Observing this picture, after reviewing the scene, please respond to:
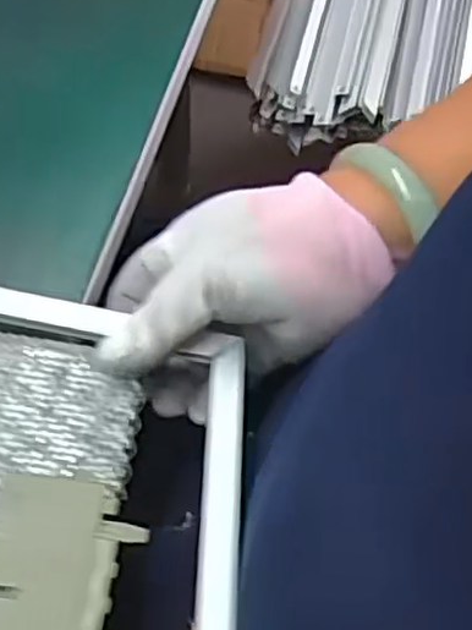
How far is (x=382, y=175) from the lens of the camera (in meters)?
0.33

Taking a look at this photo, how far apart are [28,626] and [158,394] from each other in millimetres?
106

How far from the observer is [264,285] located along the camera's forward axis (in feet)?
1.05

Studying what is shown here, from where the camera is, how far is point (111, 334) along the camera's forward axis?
1.132ft

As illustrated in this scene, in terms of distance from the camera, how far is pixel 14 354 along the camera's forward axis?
0.34 metres

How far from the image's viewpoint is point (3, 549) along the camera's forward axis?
30.5 cm

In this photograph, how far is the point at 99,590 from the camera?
298 mm

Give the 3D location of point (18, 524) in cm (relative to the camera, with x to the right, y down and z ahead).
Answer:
(-7.9, 7.7, 31.0)

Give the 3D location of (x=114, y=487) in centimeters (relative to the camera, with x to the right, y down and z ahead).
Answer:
(-4.6, 6.6, 31.9)

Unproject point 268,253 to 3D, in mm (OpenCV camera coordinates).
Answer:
(13, -24, 316)

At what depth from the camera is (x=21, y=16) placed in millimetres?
439

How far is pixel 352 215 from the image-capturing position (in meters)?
0.32

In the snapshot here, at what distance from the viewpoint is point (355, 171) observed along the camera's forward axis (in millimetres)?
335

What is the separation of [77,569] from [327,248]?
0.15 m
